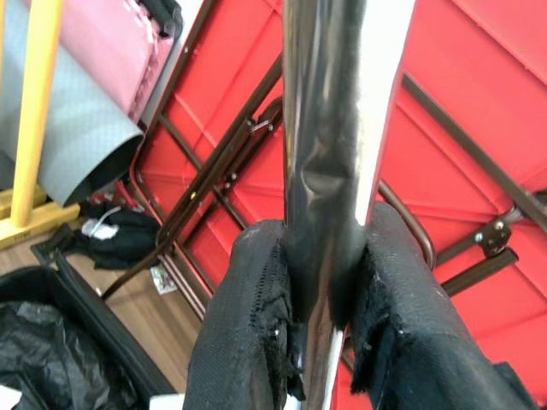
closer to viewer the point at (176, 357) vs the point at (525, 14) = point at (525, 14)
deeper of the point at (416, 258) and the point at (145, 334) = point at (145, 334)
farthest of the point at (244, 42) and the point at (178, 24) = point at (178, 24)
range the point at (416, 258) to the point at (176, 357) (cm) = 93.3
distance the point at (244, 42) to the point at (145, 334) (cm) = 72.0
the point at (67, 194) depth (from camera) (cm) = 75.8
